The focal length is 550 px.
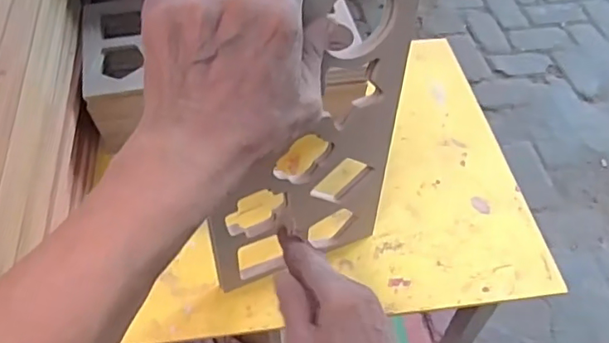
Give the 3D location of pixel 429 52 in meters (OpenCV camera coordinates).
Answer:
(0.175, -0.166, 0.768)

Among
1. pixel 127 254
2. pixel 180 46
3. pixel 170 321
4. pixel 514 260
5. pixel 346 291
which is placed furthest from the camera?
pixel 514 260

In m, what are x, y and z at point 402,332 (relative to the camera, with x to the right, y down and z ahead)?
(0.146, 0.241, 0.812)

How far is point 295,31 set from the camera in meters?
0.29

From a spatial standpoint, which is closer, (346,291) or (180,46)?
(180,46)

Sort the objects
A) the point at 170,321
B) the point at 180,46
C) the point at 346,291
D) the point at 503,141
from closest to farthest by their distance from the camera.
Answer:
the point at 180,46
the point at 346,291
the point at 170,321
the point at 503,141

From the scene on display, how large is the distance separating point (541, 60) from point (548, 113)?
9.00 inches

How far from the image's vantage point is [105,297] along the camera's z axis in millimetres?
225

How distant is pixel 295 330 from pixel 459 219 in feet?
0.85

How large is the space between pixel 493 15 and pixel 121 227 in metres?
1.78

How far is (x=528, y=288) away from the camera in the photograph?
1.728 ft

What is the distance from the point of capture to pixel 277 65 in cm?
28.7

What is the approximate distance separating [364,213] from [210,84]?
0.925 ft

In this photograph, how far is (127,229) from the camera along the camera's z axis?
0.24 m

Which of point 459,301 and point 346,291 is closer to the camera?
point 346,291

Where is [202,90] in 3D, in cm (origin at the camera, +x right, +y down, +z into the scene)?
(-5.1, -4.0, 27.4)

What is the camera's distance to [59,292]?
0.22 m

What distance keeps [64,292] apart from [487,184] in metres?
0.50

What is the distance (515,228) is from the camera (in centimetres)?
57.8

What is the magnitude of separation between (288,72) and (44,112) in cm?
28.5

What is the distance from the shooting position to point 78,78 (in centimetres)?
56.7

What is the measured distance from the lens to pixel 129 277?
232 mm
